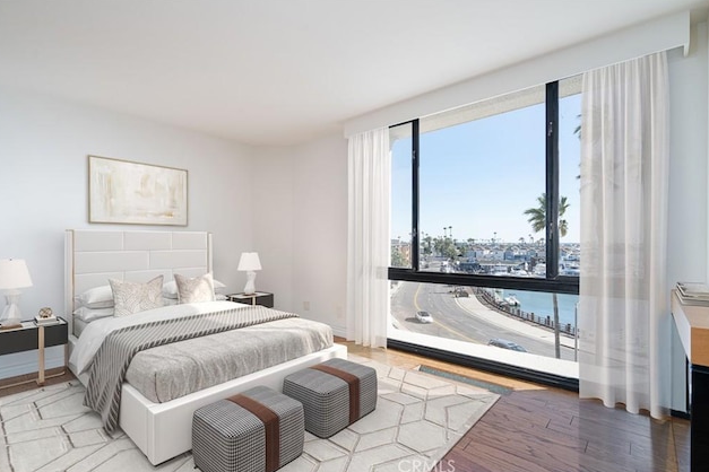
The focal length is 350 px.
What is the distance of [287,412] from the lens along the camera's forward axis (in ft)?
6.57

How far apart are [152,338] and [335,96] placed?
2720 mm

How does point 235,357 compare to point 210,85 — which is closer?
point 235,357

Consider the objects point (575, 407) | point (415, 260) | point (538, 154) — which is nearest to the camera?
point (575, 407)

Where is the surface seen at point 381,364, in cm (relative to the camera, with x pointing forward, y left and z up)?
(362, -28, -132)

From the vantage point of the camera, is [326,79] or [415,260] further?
[415,260]

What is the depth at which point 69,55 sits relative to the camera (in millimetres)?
2737

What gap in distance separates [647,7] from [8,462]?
4744 mm

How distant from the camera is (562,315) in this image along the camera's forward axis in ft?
10.1

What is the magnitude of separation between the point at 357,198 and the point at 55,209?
3.16 meters

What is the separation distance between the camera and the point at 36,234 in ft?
11.3

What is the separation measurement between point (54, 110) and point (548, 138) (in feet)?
15.6

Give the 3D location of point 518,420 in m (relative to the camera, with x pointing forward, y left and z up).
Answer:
(2.47, -1.15, -1.30)

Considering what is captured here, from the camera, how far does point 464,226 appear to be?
362cm

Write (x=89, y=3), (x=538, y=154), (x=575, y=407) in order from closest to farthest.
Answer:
(x=89, y=3)
(x=575, y=407)
(x=538, y=154)

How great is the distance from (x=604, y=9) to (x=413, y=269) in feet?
8.86

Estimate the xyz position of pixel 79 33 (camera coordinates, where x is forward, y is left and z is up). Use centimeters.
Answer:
(243, 190, 140)

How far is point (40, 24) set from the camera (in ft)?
7.65

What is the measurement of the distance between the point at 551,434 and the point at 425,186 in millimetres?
2511

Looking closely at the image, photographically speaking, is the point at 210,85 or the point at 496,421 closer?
the point at 496,421

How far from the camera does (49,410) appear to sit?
2.61m

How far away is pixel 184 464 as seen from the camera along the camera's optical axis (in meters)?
2.00

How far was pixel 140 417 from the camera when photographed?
2047 mm
